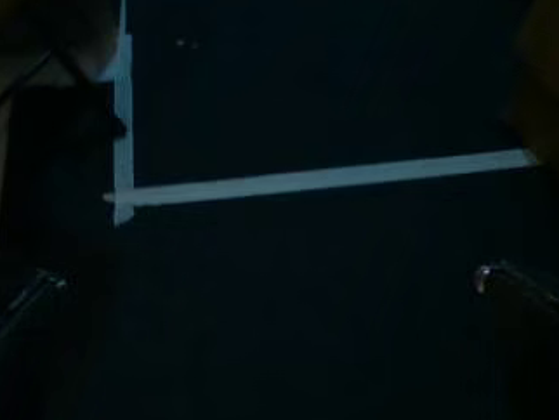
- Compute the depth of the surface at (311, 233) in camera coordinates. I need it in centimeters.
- Roughly 103.7 centimeters
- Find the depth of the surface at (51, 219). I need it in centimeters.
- Roughly 106.6 centimeters
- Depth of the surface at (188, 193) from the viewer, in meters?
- Roughly 1.095 meters
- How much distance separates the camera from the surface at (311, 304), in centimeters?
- Roughly 96.4 centimeters
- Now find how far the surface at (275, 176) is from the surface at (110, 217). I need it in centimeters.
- Roughly 26.0 centimeters
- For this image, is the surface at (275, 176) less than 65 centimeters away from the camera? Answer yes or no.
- No
